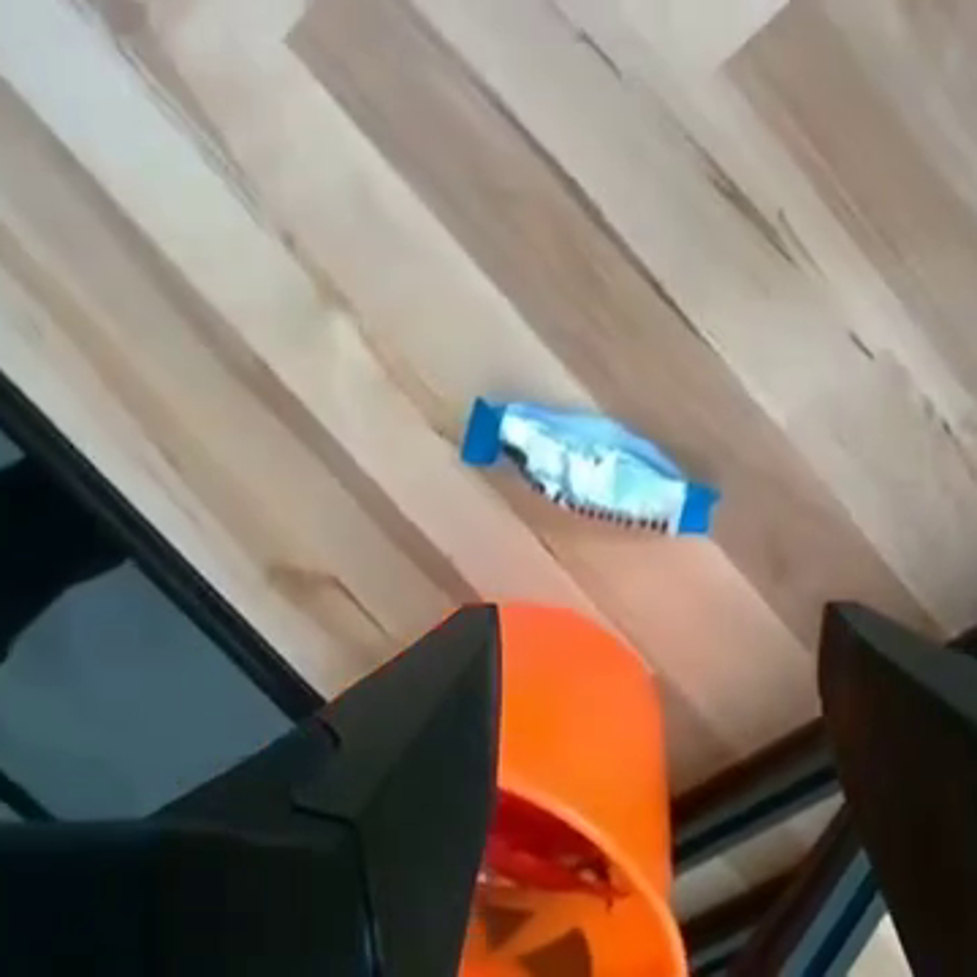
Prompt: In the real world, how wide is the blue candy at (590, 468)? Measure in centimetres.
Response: Roughly 3.5 centimetres

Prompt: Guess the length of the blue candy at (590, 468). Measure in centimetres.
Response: Roughly 9.3 centimetres

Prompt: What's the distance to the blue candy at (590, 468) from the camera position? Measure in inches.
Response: Roughly 11.8 inches

